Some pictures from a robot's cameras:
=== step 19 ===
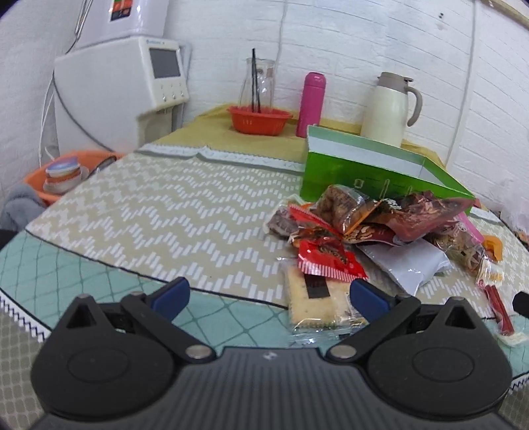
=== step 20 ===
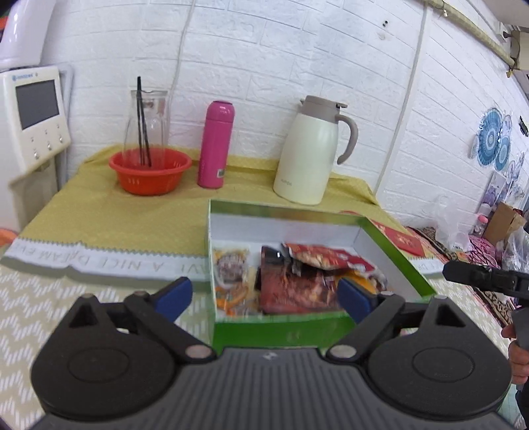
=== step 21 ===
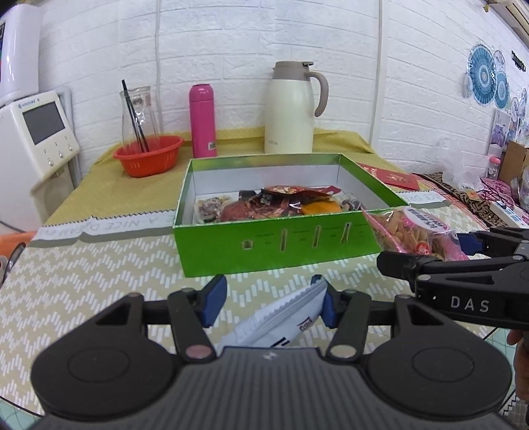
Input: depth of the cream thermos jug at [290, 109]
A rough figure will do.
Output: 0.56 m
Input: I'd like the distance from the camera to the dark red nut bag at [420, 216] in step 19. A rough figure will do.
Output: 0.21 m
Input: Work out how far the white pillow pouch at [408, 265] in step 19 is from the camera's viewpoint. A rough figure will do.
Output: 0.20 m
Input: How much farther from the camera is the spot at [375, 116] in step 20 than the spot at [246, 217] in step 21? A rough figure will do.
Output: 0.37 m
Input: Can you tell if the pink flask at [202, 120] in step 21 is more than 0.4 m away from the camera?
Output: yes
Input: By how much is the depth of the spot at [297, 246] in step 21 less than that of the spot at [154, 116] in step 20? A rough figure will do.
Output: 0.15 m
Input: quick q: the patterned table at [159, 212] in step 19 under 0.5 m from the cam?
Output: yes
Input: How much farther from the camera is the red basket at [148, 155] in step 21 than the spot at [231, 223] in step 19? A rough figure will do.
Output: 0.20 m
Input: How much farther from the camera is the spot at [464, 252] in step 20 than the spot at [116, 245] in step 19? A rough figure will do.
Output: 0.58 m
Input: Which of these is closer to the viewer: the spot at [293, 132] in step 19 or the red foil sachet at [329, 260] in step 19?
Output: the red foil sachet at [329, 260] in step 19
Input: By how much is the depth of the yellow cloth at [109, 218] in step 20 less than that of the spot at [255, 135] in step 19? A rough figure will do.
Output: 0.26 m
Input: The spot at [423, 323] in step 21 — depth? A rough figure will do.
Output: 0.07 m
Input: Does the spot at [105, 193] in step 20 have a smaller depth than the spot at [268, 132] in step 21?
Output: yes
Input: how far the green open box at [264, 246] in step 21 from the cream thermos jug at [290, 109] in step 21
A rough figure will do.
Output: 0.43 m
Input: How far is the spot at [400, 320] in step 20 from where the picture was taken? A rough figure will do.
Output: 0.08 m
